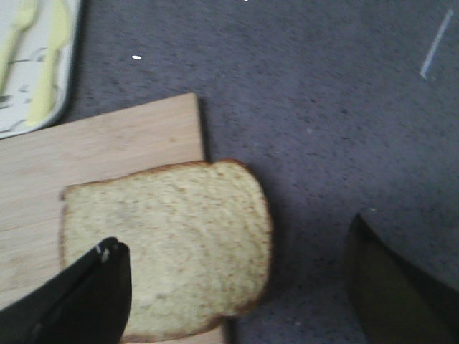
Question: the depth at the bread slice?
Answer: 234 millimeters

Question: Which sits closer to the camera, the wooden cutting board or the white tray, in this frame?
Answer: the wooden cutting board

